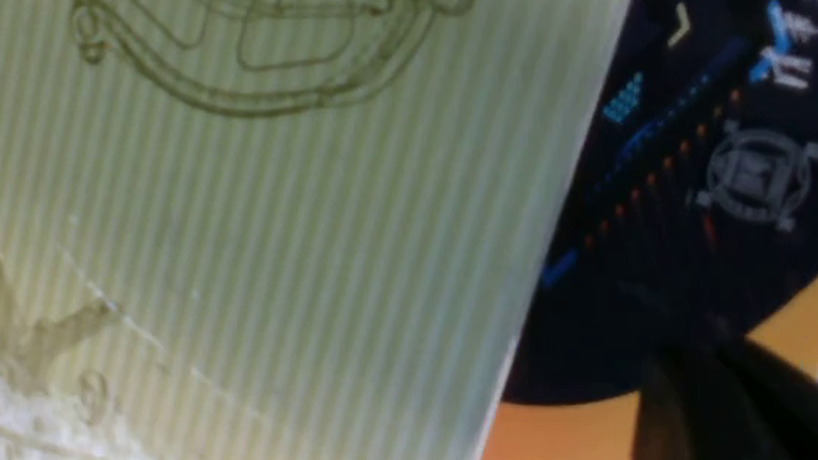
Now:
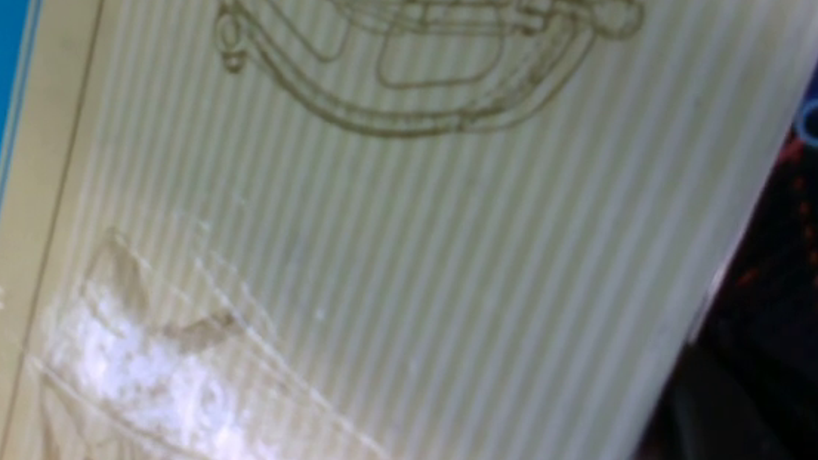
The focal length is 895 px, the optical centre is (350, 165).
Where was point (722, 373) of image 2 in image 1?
on the gripper
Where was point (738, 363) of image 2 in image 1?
on the gripper
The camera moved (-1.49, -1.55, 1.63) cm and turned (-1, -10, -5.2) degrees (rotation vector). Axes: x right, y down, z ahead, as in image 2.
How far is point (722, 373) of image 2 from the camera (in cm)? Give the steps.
Match in image 1: it moves with the camera, so can't triangulate
Depth by eye ≈ 10.2 cm
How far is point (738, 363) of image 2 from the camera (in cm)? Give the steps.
Match in image 1: it moves with the camera, so can't triangulate
Depth by eye ≈ 10.6 cm
